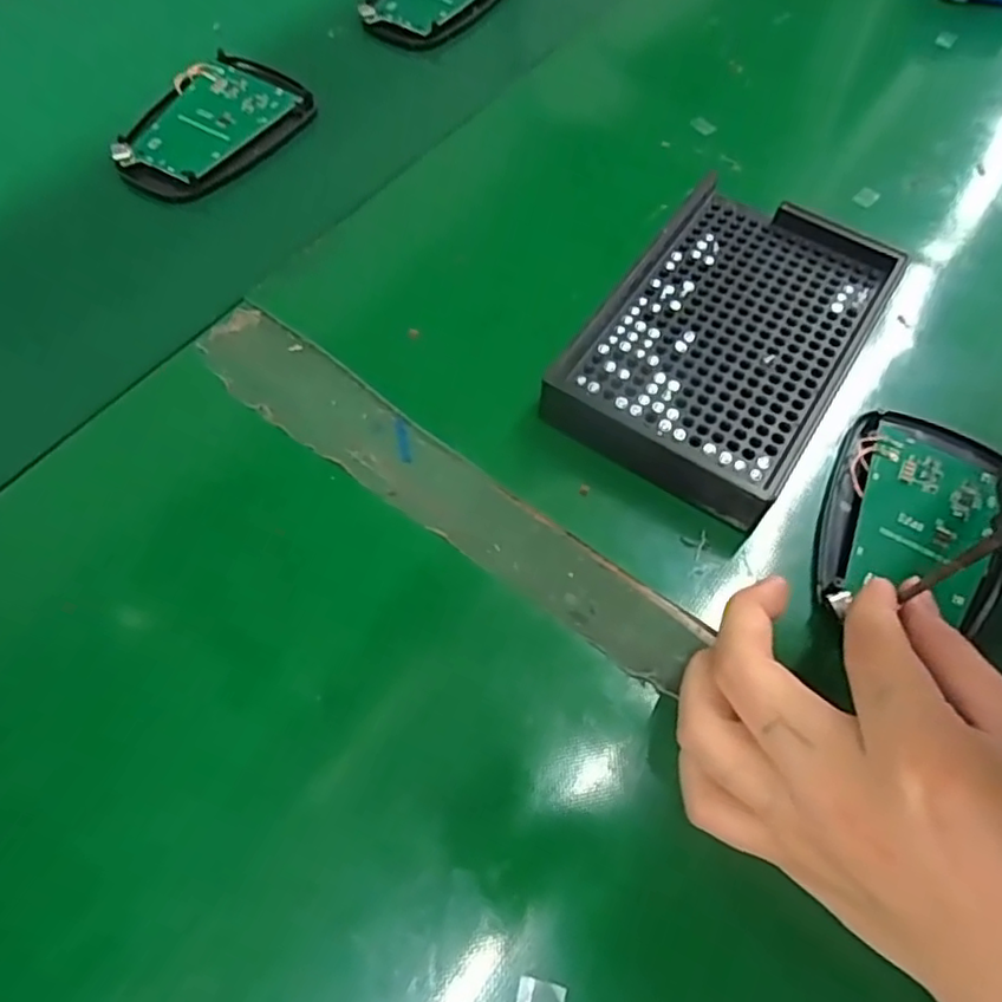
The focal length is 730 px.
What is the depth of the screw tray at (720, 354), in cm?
28.3
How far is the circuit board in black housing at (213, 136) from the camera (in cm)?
35.2
